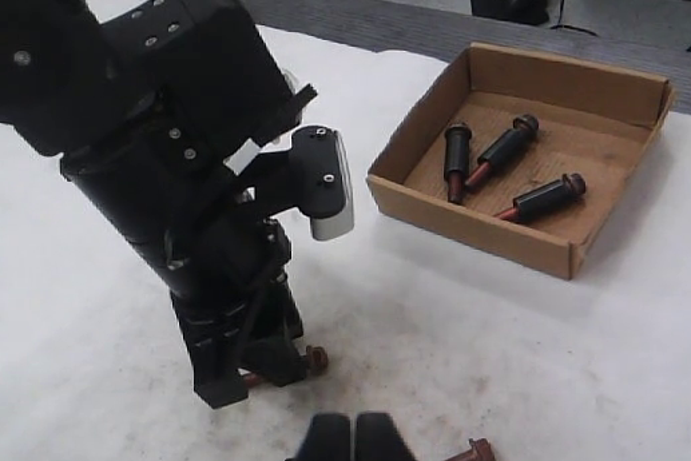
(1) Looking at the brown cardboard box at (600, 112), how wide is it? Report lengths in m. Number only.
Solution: 0.160
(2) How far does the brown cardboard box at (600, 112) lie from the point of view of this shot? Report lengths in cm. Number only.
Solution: 49.2
